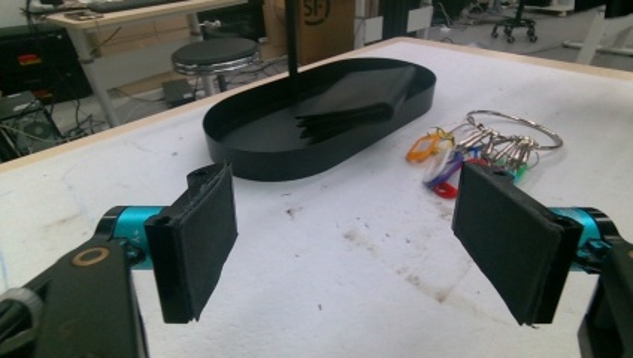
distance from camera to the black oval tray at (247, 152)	265 mm.
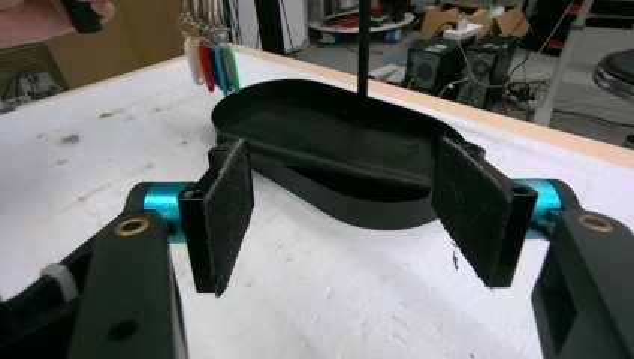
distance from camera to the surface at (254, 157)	293 mm.
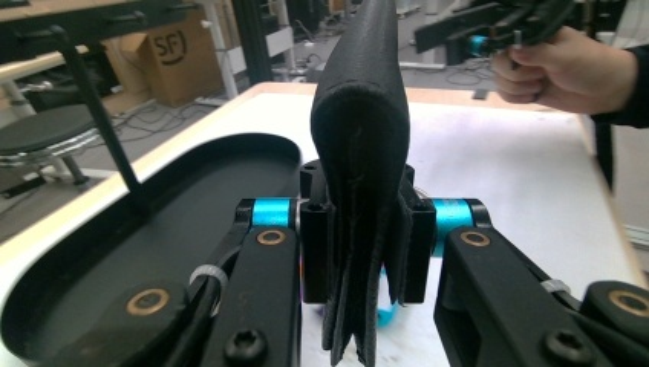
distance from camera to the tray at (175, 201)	367 mm.
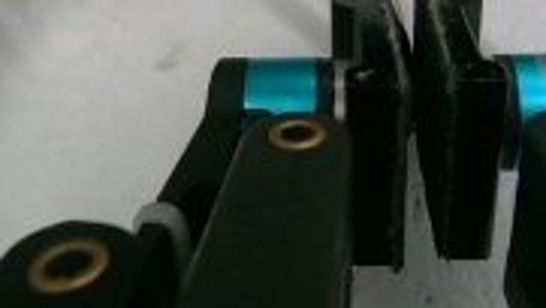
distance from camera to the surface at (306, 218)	61 mm.
